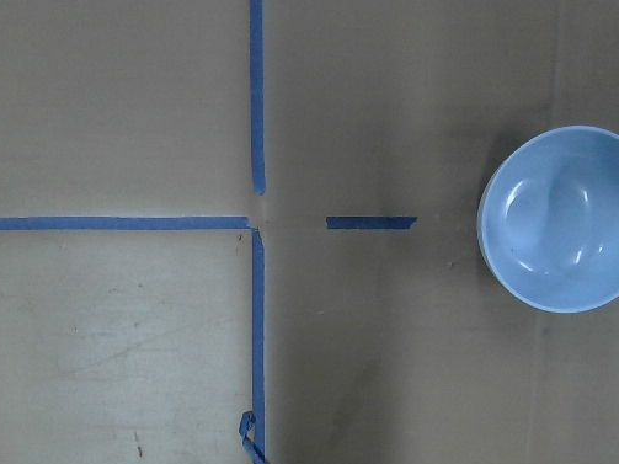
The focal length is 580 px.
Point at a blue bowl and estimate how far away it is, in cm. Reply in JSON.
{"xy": [553, 202], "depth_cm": 44.8}
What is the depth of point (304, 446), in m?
0.485
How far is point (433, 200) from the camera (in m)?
0.452
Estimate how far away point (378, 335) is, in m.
0.470
